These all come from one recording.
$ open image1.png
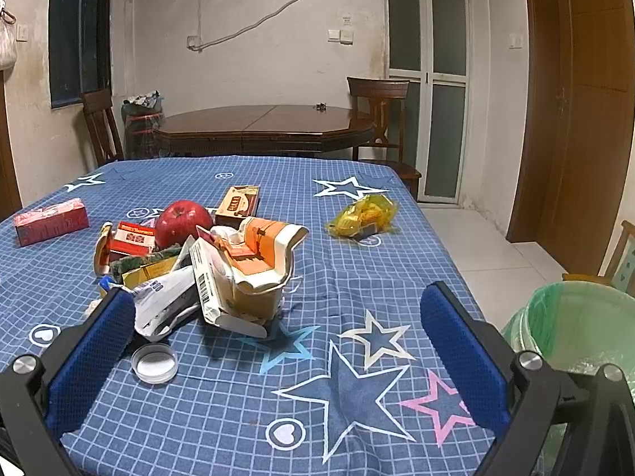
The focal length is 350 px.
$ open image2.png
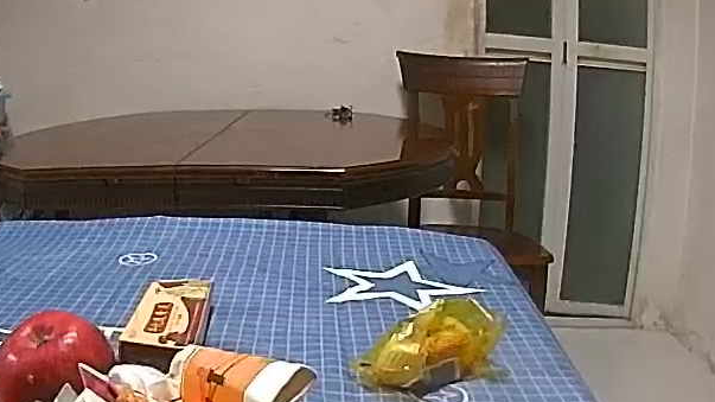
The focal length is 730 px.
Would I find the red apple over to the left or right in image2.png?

left

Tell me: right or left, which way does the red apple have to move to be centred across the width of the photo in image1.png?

right

